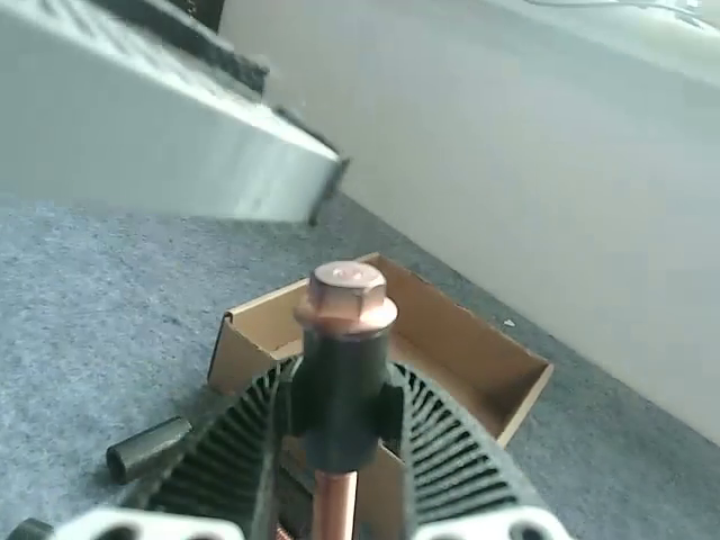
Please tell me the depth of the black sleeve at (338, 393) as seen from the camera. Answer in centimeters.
10.7 cm
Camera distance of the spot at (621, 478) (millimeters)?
343 mm
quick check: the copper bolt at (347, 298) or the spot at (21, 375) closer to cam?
the copper bolt at (347, 298)
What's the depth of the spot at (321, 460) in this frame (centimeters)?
11.4 cm
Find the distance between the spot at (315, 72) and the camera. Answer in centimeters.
59.8 cm
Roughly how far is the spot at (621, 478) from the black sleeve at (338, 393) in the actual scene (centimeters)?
31.5 cm
